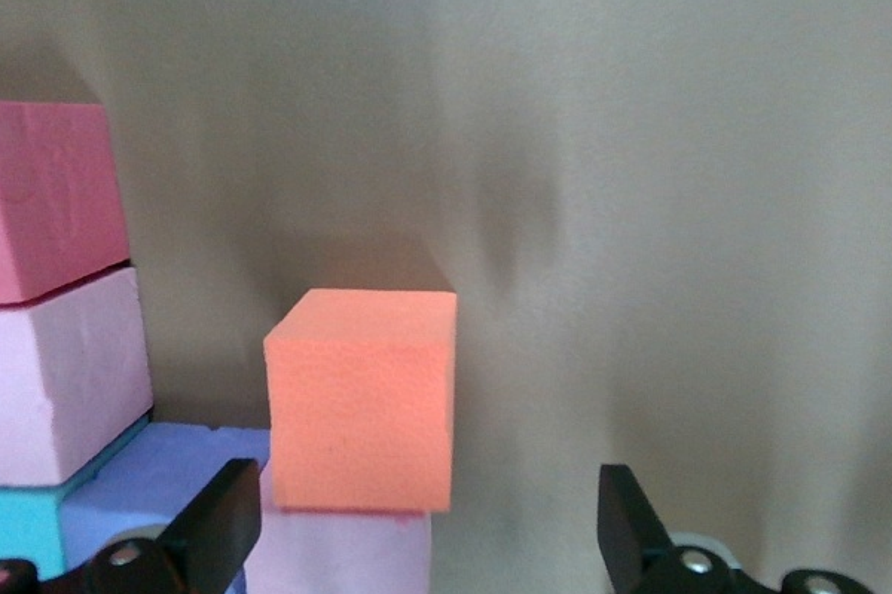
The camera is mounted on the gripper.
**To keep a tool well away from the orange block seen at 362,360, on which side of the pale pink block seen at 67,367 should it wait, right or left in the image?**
Left

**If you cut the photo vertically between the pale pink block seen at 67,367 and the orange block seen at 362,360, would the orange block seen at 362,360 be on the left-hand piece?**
No

